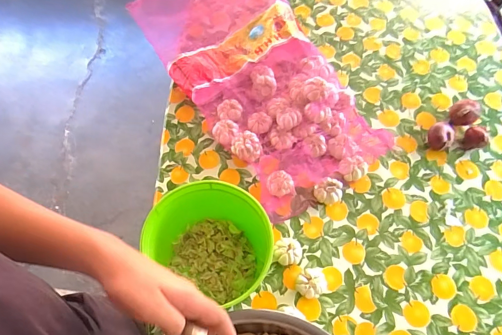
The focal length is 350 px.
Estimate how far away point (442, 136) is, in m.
0.761
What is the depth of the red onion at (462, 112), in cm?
80.5
